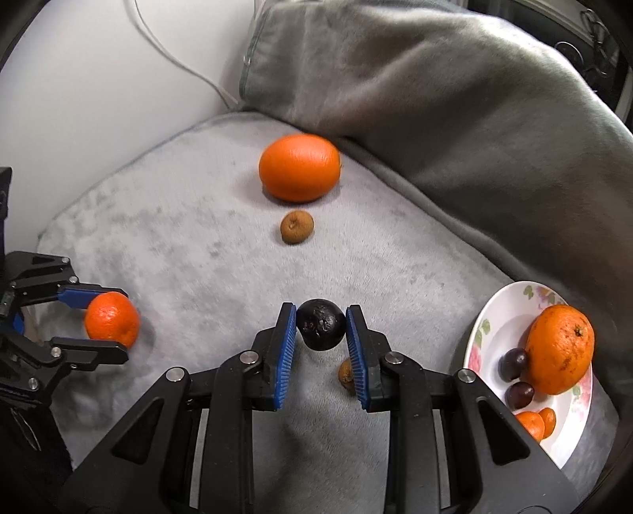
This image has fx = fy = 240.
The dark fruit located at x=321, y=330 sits 114 millimeters from the camera.
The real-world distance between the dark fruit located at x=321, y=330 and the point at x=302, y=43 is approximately 321 millimeters.
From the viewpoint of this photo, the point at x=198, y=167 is 259 millimeters away.
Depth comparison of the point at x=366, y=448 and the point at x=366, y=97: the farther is the point at x=366, y=97.
